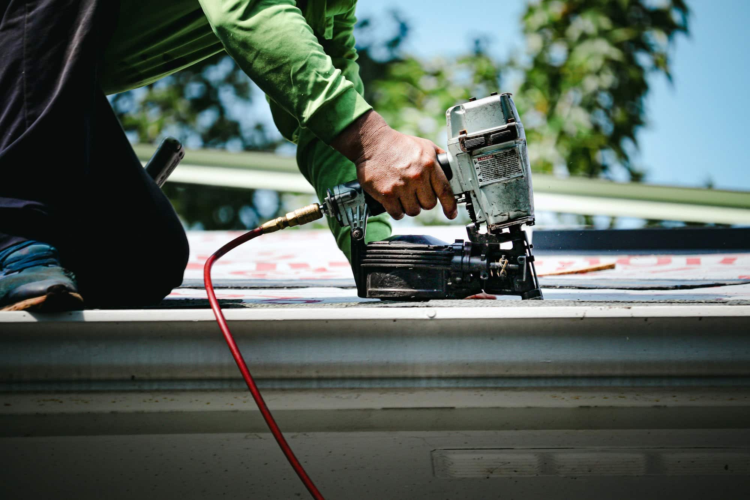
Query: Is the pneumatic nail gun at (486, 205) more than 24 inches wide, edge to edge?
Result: no
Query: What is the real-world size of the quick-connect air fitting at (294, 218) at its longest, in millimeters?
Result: About 82 millimeters, I think.
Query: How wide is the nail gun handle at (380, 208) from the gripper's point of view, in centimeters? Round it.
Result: It measures about 4 centimeters.
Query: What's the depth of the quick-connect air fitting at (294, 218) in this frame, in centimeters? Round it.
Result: The quick-connect air fitting at (294, 218) sits about 137 centimeters away.
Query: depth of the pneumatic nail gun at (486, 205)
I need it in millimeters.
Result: Close to 1333 millimeters.
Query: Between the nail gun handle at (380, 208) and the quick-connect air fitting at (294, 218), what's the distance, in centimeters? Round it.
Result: Roughly 11 centimeters.
